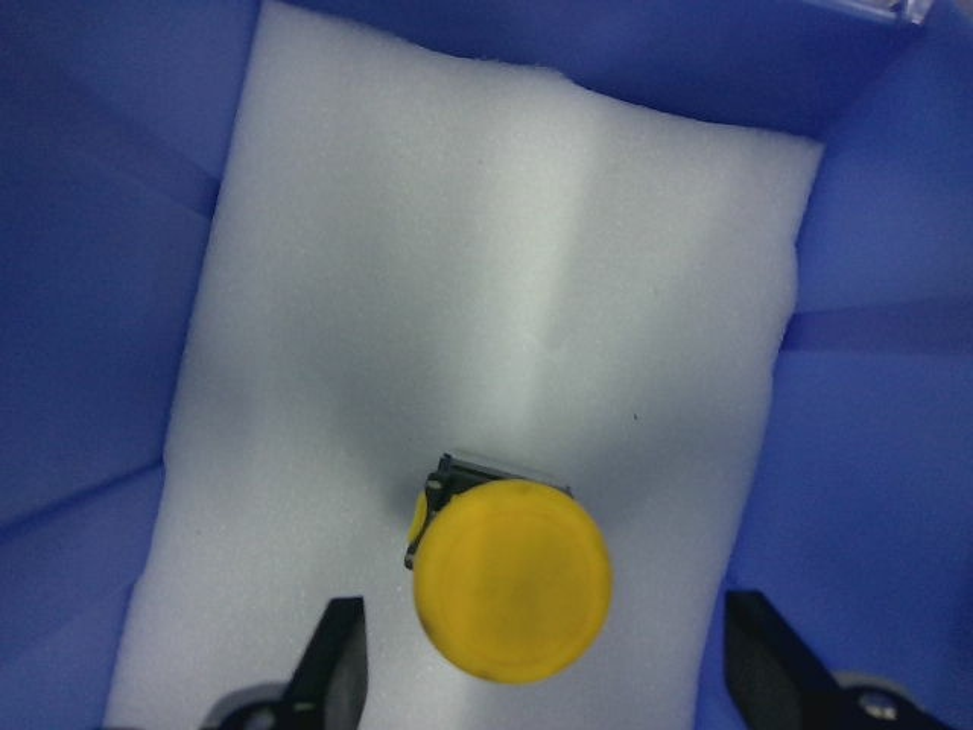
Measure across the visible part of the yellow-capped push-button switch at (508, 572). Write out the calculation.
Actual size ≈ 3.9 cm
Endpoints: (478, 676), (535, 481)
Apparent size = √((535 - 478)² + (676 - 481)²) = 203 px
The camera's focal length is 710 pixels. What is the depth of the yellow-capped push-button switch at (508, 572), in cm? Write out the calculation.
Depth = focal length × actual size / apparent size = 710 × 3.9 / 203 = 13.6 cm
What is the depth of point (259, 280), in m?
0.204
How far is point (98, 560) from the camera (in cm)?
17.4
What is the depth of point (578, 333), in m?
0.212
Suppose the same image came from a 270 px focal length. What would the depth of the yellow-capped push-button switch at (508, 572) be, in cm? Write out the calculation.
Depth = focal length × actual size / apparent size = 270 × 3.9 / 203 = 5.2 cm
